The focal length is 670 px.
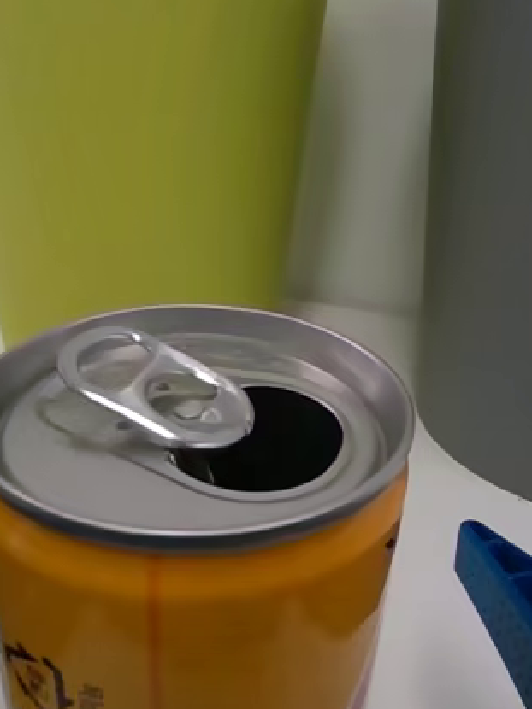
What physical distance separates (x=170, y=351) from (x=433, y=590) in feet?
0.600

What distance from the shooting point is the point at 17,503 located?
2.43 inches

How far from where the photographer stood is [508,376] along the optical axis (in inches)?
10.61

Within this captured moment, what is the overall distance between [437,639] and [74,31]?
9.68 inches

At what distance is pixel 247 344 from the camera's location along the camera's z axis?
94 mm

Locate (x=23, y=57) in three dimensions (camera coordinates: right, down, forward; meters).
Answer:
(-0.093, -0.115, 0.250)

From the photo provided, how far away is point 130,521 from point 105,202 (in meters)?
0.240

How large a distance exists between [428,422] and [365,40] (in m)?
0.224

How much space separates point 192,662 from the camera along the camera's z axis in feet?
0.207

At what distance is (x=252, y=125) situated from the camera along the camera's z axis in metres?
0.286

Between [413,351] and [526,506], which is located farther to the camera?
[413,351]

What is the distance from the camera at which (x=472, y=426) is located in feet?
0.959

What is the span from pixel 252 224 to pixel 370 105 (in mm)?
143

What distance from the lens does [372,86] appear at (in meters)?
0.400

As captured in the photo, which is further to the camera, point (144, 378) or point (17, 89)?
point (17, 89)

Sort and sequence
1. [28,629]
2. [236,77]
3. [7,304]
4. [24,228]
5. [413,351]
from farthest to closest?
[413,351] > [7,304] > [24,228] > [236,77] > [28,629]

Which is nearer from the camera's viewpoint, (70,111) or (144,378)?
(144,378)

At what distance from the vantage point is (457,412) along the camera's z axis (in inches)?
11.76

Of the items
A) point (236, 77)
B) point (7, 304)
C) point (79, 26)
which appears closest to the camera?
point (79, 26)

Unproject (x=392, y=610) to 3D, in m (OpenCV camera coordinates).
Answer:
(0.042, 0.085, 0.226)

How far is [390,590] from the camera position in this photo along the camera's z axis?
0.234m

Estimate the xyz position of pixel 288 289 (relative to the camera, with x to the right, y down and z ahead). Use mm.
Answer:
(15, -46, 475)

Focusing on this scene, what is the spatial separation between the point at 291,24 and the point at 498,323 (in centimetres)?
14.8
